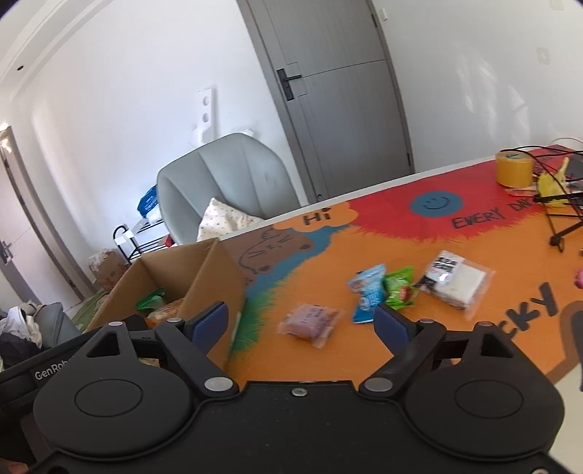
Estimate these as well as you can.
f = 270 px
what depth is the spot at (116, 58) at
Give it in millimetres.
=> Roughly 1338 millimetres
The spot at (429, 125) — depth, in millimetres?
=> Roughly 1402 millimetres
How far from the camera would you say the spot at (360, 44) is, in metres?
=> Roughly 1.46 metres
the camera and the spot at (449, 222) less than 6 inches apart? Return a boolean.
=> False
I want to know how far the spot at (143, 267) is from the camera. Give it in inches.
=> Roughly 14 inches
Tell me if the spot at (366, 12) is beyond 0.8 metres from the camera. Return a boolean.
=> True
